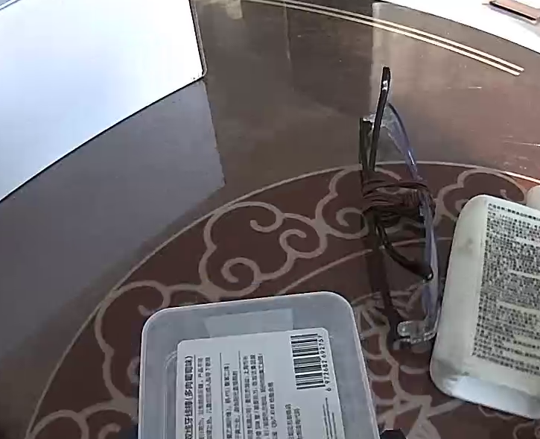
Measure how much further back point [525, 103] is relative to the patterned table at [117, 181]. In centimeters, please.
approximately 3.6 cm
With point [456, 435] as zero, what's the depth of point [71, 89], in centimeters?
approximately 12.7 cm
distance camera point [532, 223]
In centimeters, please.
approximately 15.6 cm
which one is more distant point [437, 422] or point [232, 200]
point [232, 200]
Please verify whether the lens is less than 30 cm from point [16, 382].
yes
